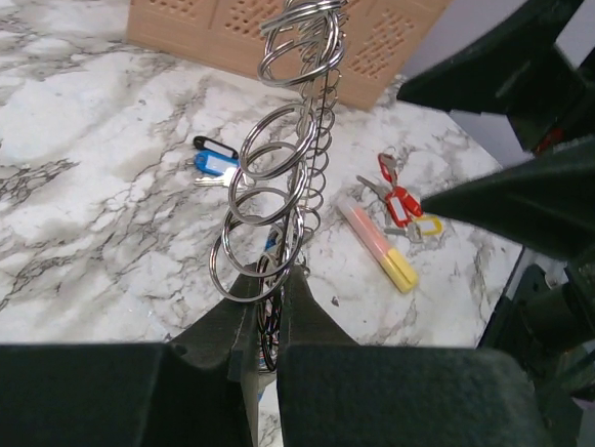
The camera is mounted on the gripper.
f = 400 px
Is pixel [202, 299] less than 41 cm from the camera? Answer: Yes
